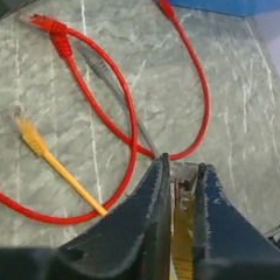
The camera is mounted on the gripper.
| the surface at column 250, row 23 observed depth | 29.9 in. |
| viewer distance to the surface at column 57, row 115 | 16.4 in. |
| depth excess of the surface at column 271, row 108 over the surface at column 207, row 123 | 6.1 in. |
| estimated 3D distance, the surface at column 123, row 194 to the surface at column 250, row 23 | 17.9 in. |
| the surface at column 123, row 194 depth value | 17.3 in. |
